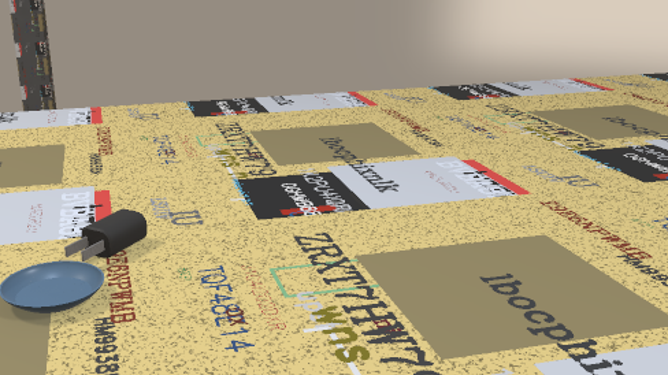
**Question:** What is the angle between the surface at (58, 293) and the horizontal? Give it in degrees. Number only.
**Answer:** 0

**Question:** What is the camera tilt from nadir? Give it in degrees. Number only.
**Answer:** 71

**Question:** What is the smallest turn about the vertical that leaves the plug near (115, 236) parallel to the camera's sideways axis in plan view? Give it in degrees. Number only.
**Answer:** 66

